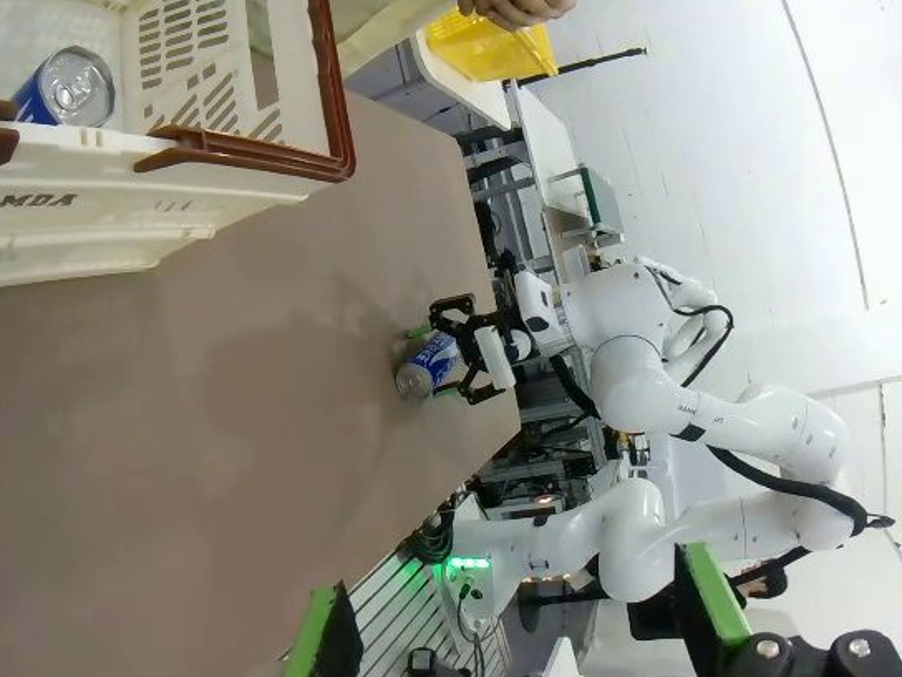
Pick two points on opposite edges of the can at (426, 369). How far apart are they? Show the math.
Real span ≈ 10.1 cm
Opposite edges: (402, 394), (455, 341)
Span in the image = sqrt((455 - 402)^2 + (394 - 341)^2) = 75 px
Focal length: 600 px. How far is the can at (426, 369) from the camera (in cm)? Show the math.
Depth = focal length * real span / span in the image = 600 * 10.1 / 75 = 80.8 cm
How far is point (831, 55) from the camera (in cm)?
358.8
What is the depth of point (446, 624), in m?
1.038
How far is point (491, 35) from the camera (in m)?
1.074
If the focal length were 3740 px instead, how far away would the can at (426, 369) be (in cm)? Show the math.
Depth = focal length * real span / span in the image = 3740 * 10.1 / 75 = 503.7 cm
